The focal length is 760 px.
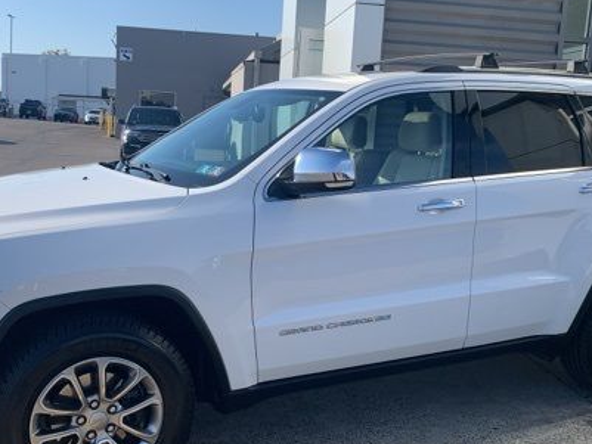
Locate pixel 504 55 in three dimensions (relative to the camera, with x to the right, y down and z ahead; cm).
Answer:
(242, -194, 897)

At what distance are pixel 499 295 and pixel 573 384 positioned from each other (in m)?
1.30

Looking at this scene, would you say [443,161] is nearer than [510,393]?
Yes

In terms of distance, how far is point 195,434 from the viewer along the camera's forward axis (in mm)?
3891

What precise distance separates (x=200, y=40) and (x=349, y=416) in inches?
1486

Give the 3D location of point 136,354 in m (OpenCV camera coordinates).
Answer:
(-0.65, 0.54, 3.05)

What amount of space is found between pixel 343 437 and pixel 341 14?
671 centimetres

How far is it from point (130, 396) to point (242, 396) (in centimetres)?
49

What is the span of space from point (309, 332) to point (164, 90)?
124ft

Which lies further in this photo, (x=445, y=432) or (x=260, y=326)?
(x=445, y=432)

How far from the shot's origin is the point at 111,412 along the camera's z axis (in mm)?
3075

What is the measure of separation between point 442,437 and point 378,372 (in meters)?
0.58

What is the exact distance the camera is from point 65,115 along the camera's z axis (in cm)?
5905

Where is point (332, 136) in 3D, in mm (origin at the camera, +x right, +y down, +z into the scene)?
(174, -405, 3616)

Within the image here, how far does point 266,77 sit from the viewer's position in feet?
63.8

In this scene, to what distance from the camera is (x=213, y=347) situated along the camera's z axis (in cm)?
320

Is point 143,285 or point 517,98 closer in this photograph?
point 143,285

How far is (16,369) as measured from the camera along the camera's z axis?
2858mm

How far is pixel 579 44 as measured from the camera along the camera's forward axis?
11112 millimetres

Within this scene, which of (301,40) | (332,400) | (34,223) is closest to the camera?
(34,223)

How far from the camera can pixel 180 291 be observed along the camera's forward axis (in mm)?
3089

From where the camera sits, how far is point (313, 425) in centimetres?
403

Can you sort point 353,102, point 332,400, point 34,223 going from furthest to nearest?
point 332,400
point 353,102
point 34,223
